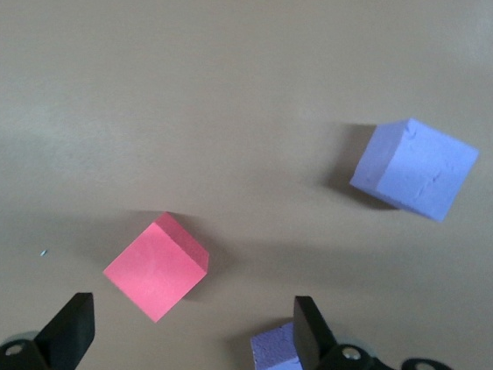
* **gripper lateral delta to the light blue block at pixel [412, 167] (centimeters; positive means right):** 16
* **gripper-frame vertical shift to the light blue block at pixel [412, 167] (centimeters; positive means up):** 7
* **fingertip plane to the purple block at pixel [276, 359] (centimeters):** 11
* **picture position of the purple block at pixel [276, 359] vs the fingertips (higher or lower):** lower
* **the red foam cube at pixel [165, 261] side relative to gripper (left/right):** left
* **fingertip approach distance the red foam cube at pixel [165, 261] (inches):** 4
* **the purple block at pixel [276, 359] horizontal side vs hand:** right
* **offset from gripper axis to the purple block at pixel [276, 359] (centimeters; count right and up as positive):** (6, -10)
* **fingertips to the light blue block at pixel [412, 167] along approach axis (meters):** 0.10
